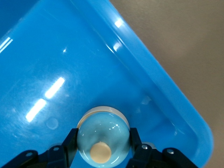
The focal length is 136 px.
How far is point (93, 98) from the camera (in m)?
0.159
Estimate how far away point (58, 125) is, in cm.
16.7
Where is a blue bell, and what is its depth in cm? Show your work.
Position in the image: (105, 131)
Endpoints: (77, 137), (129, 137)
Apparent span = 129 - 77 = 52 px
Real span: about 5.4 cm
Distance = focal length * real span / apparent span = 136 * 5.4 / 52 = 14.1 cm
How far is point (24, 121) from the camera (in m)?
0.167
